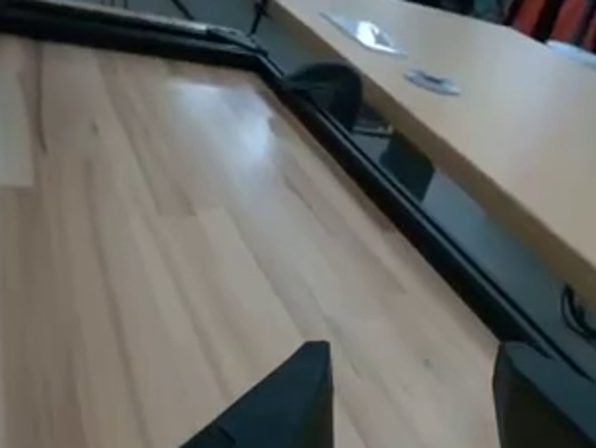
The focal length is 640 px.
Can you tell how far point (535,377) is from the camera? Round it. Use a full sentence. Point (535,377) appears at a camera distance of 9 cm.
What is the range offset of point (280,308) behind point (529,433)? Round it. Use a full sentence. How much farther point (280,308) is than point (529,433) from the camera: 28 cm.
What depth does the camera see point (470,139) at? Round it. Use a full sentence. Measured from the camera, point (470,139) is 62 cm away.
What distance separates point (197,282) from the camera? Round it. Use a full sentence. Measured from the camera, point (197,282) is 37 cm away.
